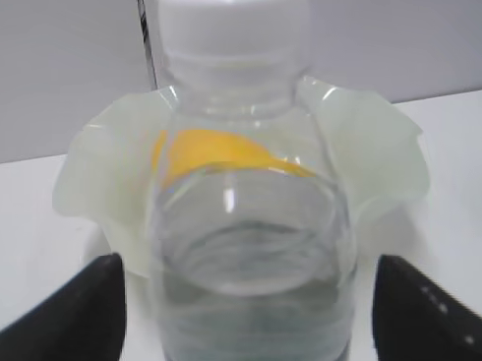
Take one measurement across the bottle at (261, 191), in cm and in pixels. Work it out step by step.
True span: about 12.5 cm
Endpoints: (152, 191), (342, 191)
Span in pixels = 342 - 152 = 190 px
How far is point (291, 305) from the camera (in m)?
0.115
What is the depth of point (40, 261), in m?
0.286
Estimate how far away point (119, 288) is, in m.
0.113
